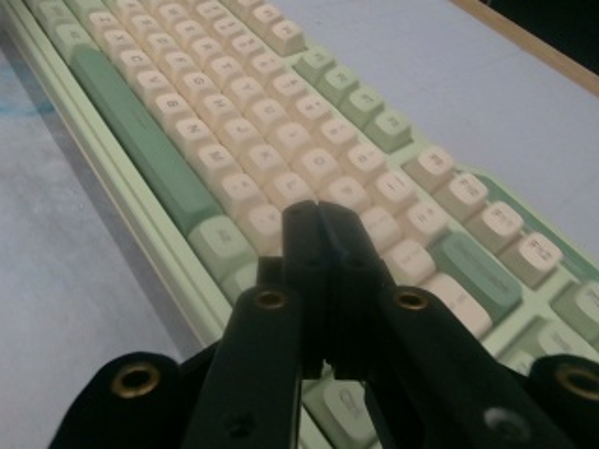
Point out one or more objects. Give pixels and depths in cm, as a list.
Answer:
- green space bar (135, 135): 16.8 cm

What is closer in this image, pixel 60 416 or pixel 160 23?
pixel 60 416

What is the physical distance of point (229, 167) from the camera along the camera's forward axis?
168 millimetres

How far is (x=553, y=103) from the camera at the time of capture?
1.069ft

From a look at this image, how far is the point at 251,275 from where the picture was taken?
0.460 feet

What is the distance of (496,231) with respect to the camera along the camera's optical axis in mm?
170

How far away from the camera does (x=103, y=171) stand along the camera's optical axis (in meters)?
0.17

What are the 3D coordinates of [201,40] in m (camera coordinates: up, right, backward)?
(0.099, -0.053, -0.215)

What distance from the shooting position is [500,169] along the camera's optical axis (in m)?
0.26

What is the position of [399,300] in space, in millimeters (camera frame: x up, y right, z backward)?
(-14, 18, -74)

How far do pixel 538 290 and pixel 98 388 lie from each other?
0.542 ft

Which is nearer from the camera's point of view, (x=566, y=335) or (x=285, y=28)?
(x=566, y=335)

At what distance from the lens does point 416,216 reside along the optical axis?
16.9cm

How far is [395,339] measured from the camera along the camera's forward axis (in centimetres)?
6.6

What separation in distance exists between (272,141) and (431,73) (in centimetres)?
18.6

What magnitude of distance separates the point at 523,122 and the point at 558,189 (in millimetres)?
65

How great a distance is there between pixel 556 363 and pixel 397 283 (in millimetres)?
91

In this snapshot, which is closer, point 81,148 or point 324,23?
point 81,148
